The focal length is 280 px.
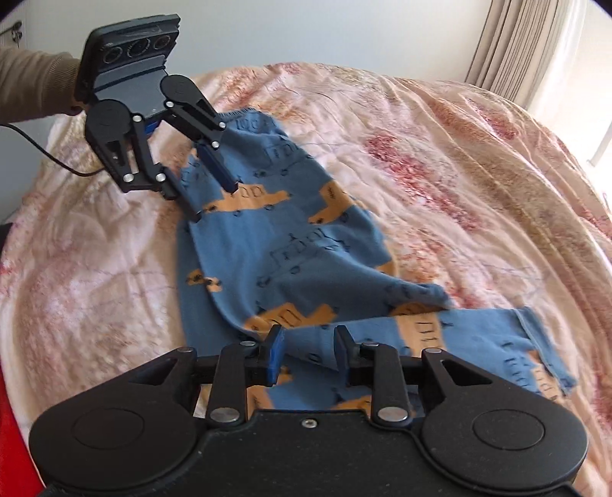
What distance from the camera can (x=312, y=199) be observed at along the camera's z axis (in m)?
0.32

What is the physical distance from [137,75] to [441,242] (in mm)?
374

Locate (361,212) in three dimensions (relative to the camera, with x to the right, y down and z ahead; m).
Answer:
(0.054, -0.054, 0.296)

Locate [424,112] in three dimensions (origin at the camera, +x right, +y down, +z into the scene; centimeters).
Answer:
(28.4, -37.4, 59.5)

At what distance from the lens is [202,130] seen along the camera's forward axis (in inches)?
8.78

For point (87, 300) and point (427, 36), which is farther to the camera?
point (427, 36)

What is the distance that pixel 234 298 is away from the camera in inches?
9.31

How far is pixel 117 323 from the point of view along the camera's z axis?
0.643 ft

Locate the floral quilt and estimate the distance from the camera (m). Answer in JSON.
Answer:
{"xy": [440, 161], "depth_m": 0.470}

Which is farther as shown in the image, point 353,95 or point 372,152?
point 353,95

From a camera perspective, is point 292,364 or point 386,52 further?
point 386,52

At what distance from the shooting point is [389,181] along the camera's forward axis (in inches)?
15.70

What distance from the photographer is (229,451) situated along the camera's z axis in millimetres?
43

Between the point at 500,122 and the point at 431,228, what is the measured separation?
746 millimetres

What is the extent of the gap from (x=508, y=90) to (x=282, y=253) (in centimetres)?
253.8

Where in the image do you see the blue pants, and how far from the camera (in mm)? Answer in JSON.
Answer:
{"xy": [291, 249], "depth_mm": 280}

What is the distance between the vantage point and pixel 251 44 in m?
1.18

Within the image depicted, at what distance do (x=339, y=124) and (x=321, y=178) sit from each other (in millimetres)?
242

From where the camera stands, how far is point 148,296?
0.22 metres
